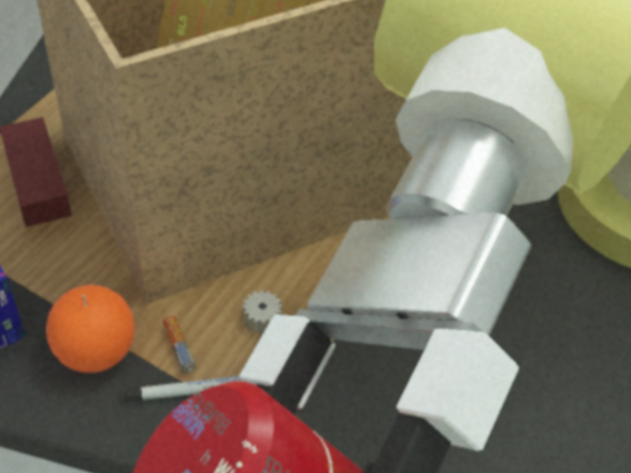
distance camera the block near x=35, y=171
676 millimeters.
Where along the depth axis is the battery near x=179, y=344, counting from the camera?
599 millimeters.
Depth reading at pixel x=58, y=58?
629 millimeters.
Depth-wise, which is further back, pixel x=219, y=418 or pixel x=401, y=200?
Pixel x=401, y=200.
From this vantage point, how far off is pixel x=39, y=132?
705 millimeters.
